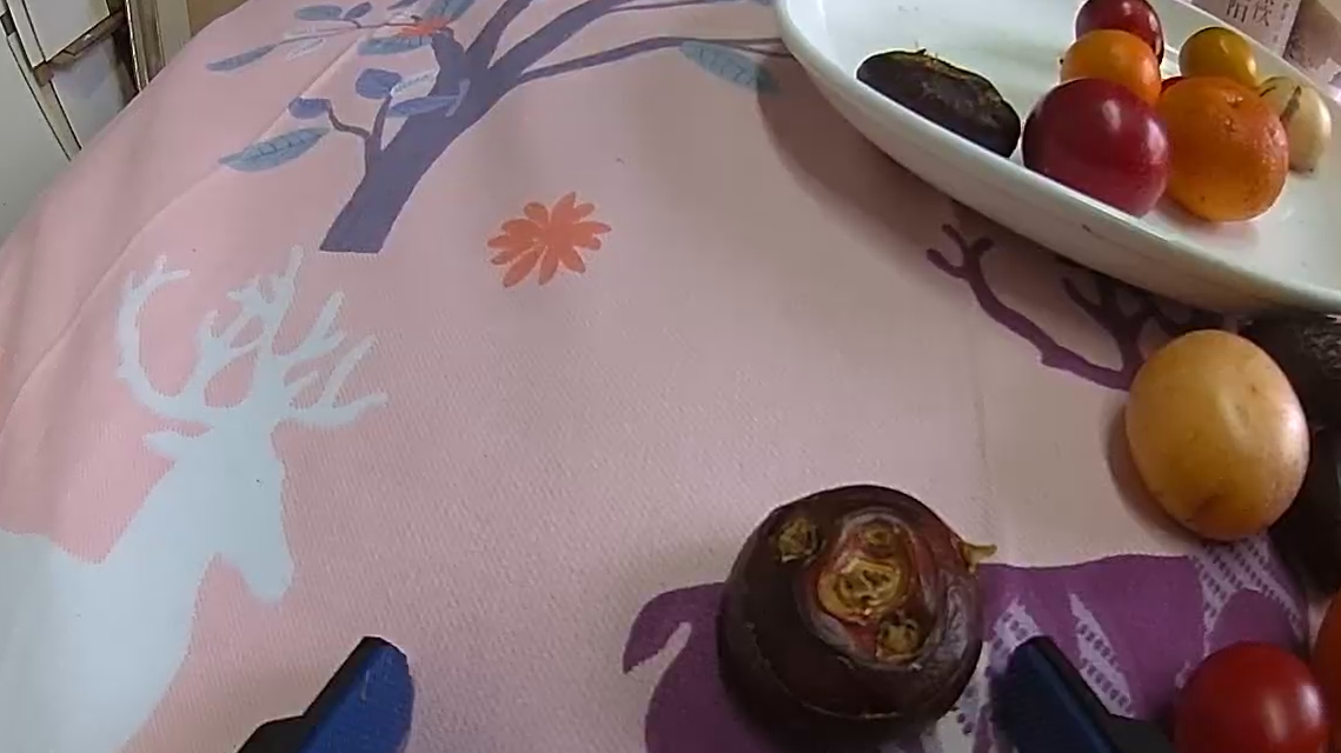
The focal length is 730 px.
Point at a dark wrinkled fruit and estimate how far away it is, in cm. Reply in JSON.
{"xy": [848, 601], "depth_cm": 10.1}
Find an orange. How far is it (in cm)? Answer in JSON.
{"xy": [1228, 139], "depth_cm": 15.3}
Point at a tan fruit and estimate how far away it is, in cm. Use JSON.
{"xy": [1215, 420], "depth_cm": 11.3}
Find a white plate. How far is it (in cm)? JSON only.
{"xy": [993, 27], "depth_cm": 26.0}
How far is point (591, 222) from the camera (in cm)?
18.5
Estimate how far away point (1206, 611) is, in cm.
11.7
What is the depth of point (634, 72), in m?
0.235
